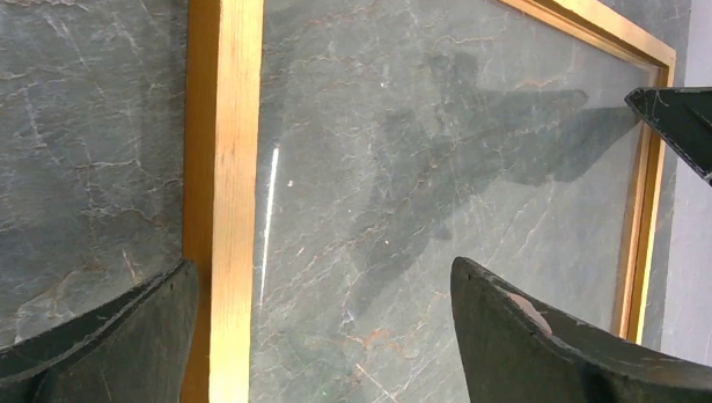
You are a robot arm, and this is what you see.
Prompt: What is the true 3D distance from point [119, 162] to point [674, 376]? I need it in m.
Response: ~0.141 m.

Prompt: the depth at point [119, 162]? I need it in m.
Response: ~0.145 m.

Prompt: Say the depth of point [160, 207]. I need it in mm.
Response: ~155 mm.

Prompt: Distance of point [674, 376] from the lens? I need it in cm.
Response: ~6.6 cm.

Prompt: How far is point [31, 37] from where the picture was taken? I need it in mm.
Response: ~126 mm.

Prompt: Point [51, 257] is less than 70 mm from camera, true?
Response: No.

